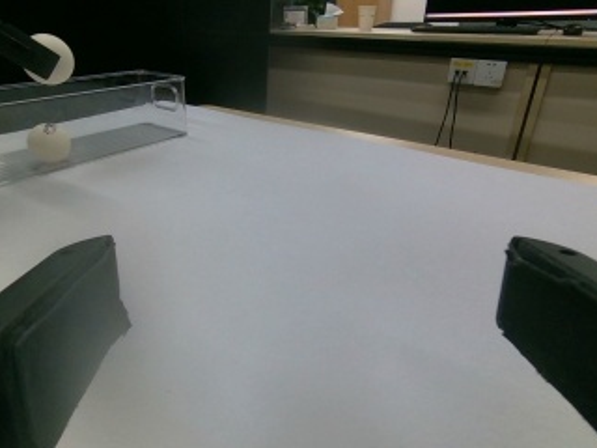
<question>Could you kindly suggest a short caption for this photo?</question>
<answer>Pale balls and a clear container</answer>
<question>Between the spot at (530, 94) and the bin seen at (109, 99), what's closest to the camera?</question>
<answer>The bin seen at (109, 99).</answer>
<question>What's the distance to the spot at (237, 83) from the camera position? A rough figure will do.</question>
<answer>127 centimeters.</answer>
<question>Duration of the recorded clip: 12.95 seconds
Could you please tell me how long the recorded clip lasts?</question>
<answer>12.95 seconds</answer>
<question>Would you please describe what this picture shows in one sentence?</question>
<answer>A white tabletop is seen between two dark gripper fingers, with a clear container holding a pale ball on the left, another pale ball held by a dark tool above it, and a desk in the background.</answer>
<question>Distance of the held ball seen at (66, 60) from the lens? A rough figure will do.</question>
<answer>32 centimeters.</answer>
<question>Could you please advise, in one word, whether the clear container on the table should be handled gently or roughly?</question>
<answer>Gently</answer>
